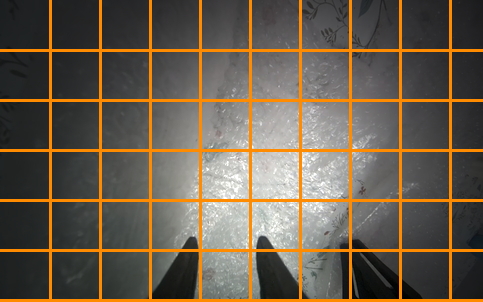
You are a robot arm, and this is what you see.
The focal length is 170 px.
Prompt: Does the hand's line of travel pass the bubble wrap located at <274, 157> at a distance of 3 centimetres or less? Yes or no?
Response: no

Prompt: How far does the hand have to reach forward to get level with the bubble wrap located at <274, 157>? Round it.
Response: 9 centimetres

